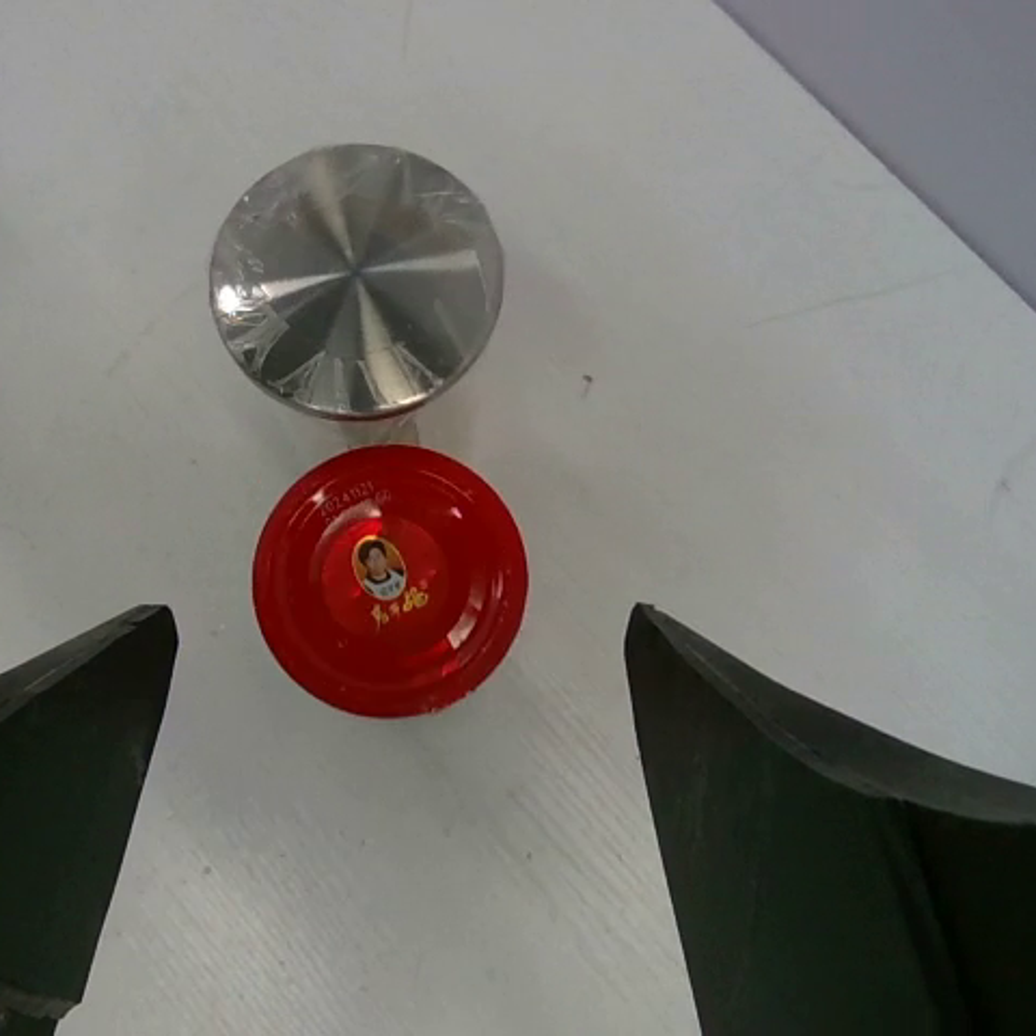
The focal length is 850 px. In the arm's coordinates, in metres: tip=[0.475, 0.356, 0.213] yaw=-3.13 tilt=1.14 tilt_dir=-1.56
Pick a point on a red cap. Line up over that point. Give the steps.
Red cap: at (389, 579)
Spot straight below the gripper: (405, 654)
Error right in the picture ≈ -0.005 m
Error up in the picture ≈ 0.017 m
Picture right, in the arm's axes = (cos(yaw), sin(yaw)) = (cos(-3.13), sin(-3.13)) = (-1.000, -0.012)
Picture up, in the arm's axes = (-sin(yaw), cos(yaw)) = (0.012, -1.000)
Move = error right × picture right + error up × picture up = -0.005 × (-1.000, -0.012) + 0.017 × (0.012, -1.000) = (0.005, -0.017) m
Goal = tip + move = (0.475, 0.356) + (0.005, -0.017) = (0.480, 0.339) m
Length of the move = √(0.005² + (-0.017)²) = 0.018 m
Already lined up (within 0.02 m)? 0.018 < 0.02, so yes
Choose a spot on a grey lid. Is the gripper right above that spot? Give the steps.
Grey lid: at (357, 277)
Spot straight below the gripper: (405, 654)
Error right in the picture ≈ -0.013 m
Error up in the picture ≈ 0.083 m
Picture right, in the arm's axes = (cos(yaw), sin(yaw)) = (cos(-3.13), sin(-3.13)) = (-1.000, -0.012)
Picture up, in the arm's axes = (-sin(yaw), cos(yaw)) = (0.012, -1.000)
Move = error right × picture right + error up × picture up = -0.013 × (-1.000, -0.012) + 0.083 × (0.012, -1.000) = (0.014, -0.083) m
Goal = tip + move = (0.475, 0.356) + (0.014, -0.083) = (0.489, 0.273) m
Length of the move = √(0.014² + (-0.083)²) = 0.084 m
Lined up (within 0.02 m)? 0.084 ≥ 0.02, so no
